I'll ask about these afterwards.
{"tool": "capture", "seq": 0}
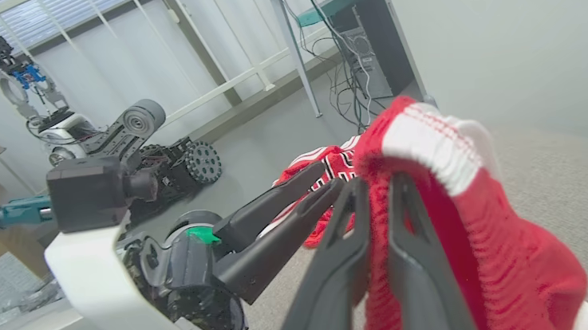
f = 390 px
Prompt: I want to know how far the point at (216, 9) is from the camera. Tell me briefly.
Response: Looks like 7.4 ft.

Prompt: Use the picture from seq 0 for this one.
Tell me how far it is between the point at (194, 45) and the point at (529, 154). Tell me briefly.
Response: Close to 6.9 ft.

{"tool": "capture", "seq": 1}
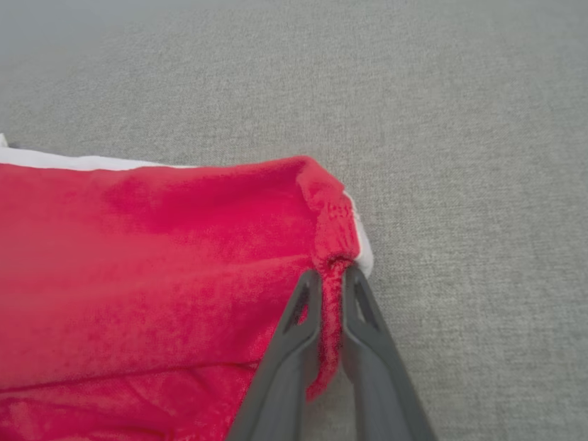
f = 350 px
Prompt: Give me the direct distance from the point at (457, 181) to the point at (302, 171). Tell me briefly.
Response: ~0.2 ft

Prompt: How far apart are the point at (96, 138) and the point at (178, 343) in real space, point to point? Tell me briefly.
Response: They're about 0.5 ft apart.

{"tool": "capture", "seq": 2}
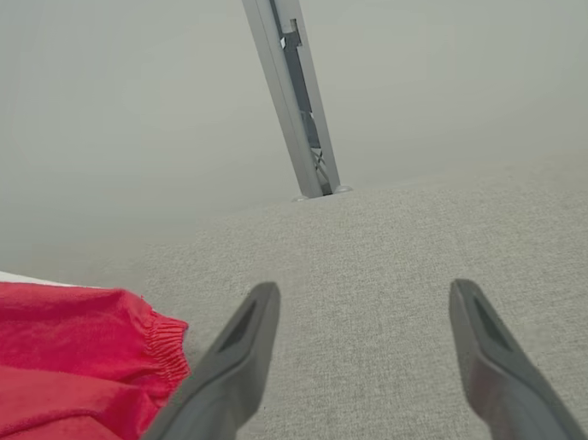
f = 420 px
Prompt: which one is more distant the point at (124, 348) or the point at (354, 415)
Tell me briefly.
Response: The more distant is the point at (124, 348).

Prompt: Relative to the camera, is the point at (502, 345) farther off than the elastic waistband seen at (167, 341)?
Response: no

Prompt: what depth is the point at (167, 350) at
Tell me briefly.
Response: Depth: 0.8 ft.

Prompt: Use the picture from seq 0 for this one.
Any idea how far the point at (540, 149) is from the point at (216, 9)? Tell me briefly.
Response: Roughly 7.0 ft in a straight line.

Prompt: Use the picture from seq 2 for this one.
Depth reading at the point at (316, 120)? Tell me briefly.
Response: It's roughly 2.3 ft from the lens.

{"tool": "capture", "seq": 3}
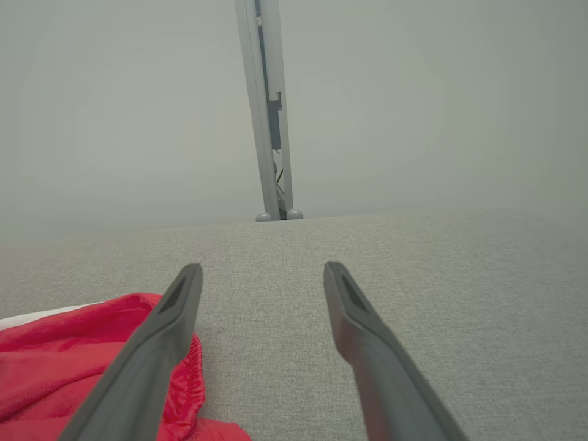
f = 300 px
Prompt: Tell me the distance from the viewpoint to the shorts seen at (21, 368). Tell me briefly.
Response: The shorts seen at (21, 368) sit about 0.5 ft away.

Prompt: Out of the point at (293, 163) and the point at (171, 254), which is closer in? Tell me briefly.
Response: It's the point at (171, 254).

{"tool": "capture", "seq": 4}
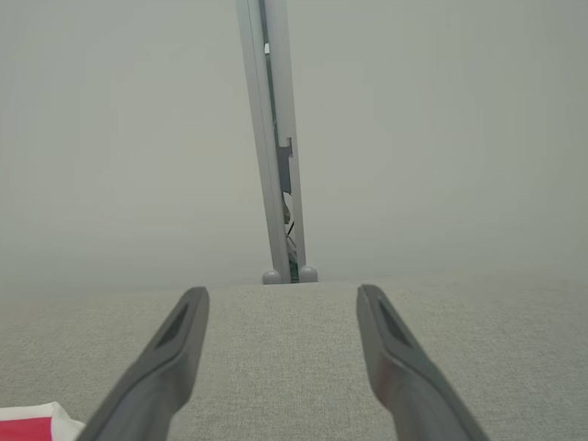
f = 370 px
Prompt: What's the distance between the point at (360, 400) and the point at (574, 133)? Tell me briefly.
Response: Approximately 2.1 ft.

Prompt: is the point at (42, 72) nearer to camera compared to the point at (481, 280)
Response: no

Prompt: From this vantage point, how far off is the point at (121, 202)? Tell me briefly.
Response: The depth is 2.3 ft.

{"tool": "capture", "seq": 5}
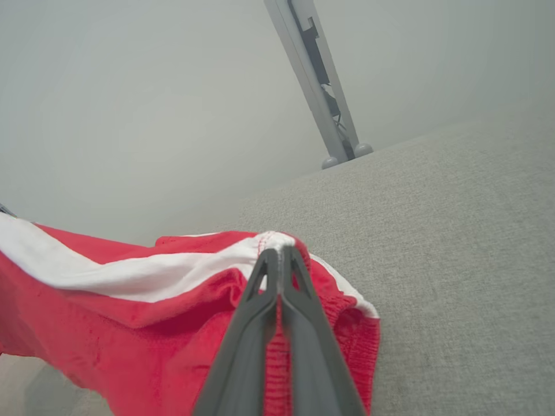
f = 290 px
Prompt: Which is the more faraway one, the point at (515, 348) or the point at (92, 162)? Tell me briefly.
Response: Probably the point at (92, 162).

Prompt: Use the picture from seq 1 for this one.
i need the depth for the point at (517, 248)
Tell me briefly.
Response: The point at (517, 248) sits about 0.4 ft away.

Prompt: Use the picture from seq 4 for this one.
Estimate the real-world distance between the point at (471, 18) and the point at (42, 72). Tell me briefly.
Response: Around 2.3 ft.

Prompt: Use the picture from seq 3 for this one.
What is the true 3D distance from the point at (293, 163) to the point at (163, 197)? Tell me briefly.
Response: 1.1 ft or so.

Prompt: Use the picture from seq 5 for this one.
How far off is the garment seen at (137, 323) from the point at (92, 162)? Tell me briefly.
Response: Around 2.4 ft, point to point.

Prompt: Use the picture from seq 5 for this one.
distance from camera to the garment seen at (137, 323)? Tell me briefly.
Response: Approximately 0.5 ft.

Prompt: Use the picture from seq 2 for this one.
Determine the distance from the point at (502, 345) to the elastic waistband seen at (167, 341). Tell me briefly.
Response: Close to 0.6 ft.

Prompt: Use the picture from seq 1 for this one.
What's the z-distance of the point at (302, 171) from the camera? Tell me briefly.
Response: Around 0.5 ft.

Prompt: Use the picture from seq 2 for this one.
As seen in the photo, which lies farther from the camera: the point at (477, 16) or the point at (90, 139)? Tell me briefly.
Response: That would be the point at (90, 139).

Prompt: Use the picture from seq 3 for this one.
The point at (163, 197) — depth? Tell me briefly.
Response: Close to 2.3 ft.

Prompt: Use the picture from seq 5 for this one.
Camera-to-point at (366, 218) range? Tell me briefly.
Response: About 0.8 ft.

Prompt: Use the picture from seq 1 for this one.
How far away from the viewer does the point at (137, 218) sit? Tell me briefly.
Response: Close to 0.5 ft.

